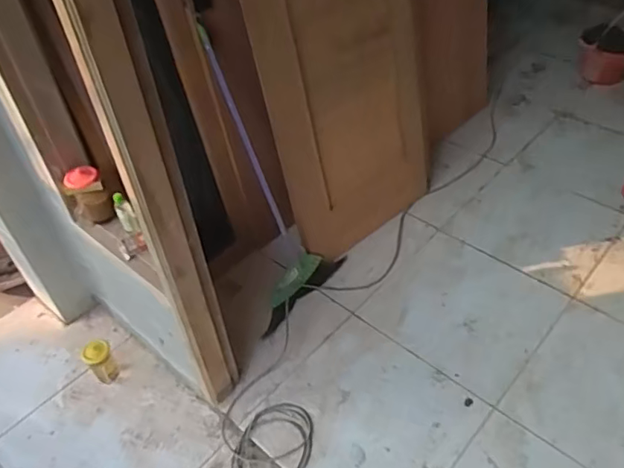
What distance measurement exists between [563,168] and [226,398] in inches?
59.44

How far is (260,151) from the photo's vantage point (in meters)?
1.700

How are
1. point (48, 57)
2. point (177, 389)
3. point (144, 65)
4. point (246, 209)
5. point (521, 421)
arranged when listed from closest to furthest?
point (144, 65) < point (48, 57) < point (521, 421) < point (177, 389) < point (246, 209)

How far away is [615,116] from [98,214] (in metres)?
2.097

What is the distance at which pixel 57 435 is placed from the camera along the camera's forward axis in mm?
1488

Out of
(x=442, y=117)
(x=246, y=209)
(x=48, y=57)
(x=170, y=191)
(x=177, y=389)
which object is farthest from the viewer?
(x=442, y=117)

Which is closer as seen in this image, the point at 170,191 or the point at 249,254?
the point at 170,191

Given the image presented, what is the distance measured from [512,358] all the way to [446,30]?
3.964 ft

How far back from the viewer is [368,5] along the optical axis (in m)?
1.584

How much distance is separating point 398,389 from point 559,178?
110.2 centimetres

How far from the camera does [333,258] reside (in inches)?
72.68

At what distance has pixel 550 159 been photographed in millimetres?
2132

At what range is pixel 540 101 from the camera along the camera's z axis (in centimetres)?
246.8

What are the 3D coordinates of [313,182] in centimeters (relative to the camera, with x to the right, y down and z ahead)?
(0.4, -16.3, 172.7)

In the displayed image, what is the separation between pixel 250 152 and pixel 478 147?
1.044m

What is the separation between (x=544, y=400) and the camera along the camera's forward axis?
1461 millimetres

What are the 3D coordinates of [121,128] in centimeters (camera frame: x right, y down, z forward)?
(-31.9, -17.7, 90.9)

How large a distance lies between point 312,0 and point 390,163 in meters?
0.639

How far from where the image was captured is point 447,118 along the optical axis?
2186 millimetres

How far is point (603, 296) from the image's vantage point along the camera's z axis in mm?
1695

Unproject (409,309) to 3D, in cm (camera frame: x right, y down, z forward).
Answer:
(31.2, 24.1, 172.9)

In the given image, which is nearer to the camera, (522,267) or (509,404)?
(509,404)
